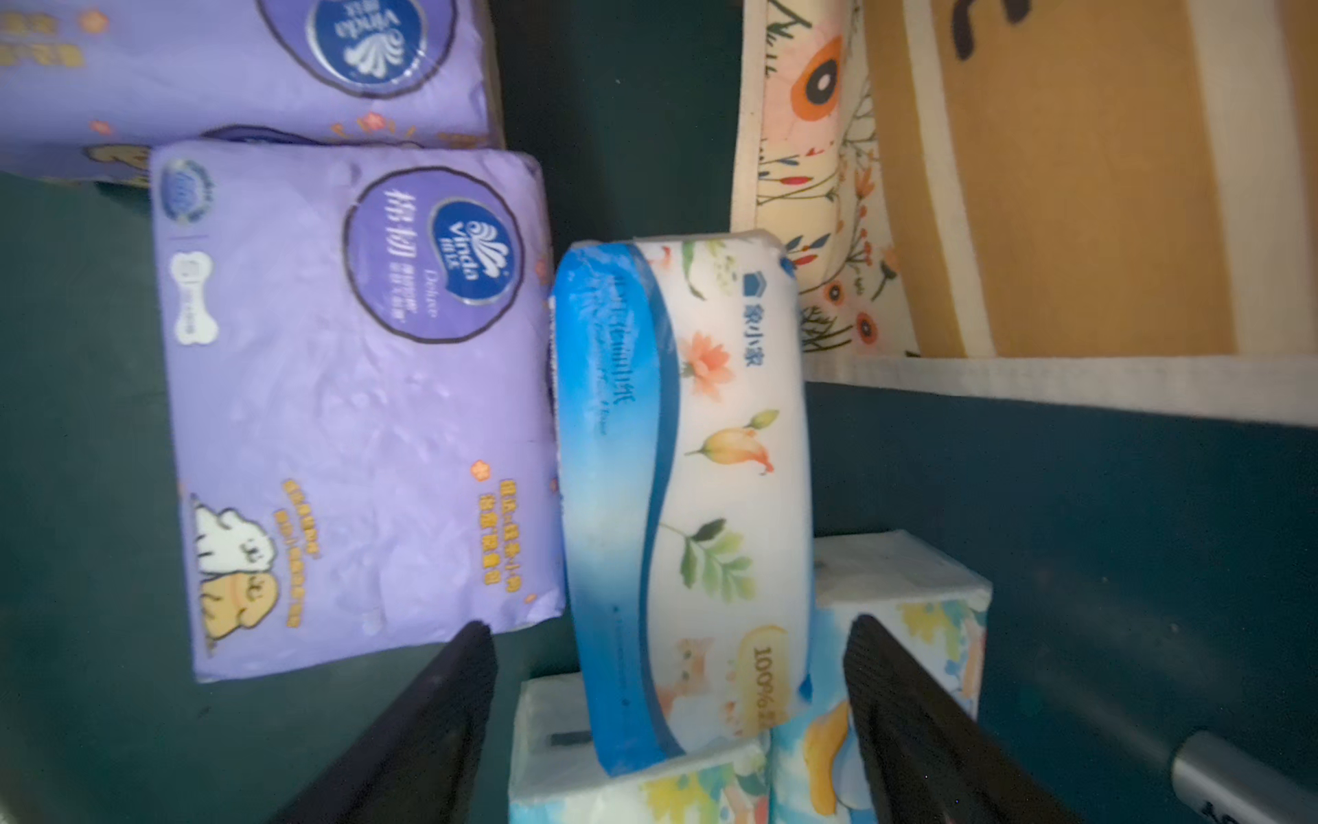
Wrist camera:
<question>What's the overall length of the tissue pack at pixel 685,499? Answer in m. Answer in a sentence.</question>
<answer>The real-world length of the tissue pack at pixel 685,499 comes to approximately 0.131 metres.</answer>
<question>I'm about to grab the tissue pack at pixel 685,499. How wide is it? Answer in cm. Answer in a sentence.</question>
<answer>A grasp on the tissue pack at pixel 685,499 requires a jaw opening of about 6.7 centimetres.</answer>
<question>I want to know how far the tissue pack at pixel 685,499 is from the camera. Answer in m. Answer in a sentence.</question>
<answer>From where the picture was taken, the tissue pack at pixel 685,499 is about 0.119 metres away.</answer>
